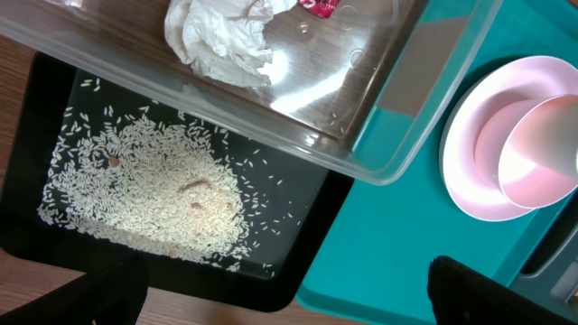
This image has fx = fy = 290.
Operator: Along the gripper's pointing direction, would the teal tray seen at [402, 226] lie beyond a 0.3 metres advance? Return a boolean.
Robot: False
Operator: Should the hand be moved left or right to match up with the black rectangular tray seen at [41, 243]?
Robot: Left.
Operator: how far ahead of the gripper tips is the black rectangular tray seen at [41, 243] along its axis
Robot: Approximately 142 millimetres.
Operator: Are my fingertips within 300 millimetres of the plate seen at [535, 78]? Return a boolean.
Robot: False
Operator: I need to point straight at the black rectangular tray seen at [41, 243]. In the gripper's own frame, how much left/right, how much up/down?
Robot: Left by 236 millimetres and down by 117 millimetres.
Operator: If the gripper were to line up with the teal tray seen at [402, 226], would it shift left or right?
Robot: Right.
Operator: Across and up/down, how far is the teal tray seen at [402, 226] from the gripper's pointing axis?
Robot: Right by 135 millimetres and down by 150 millimetres.
